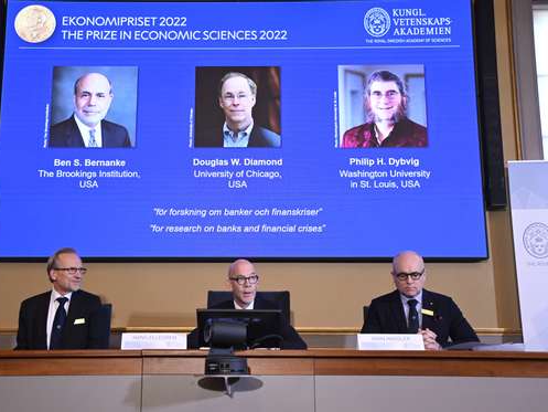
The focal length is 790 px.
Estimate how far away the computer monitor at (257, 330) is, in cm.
349.0
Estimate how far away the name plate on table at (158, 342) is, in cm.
330.5
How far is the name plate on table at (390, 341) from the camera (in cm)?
334.0
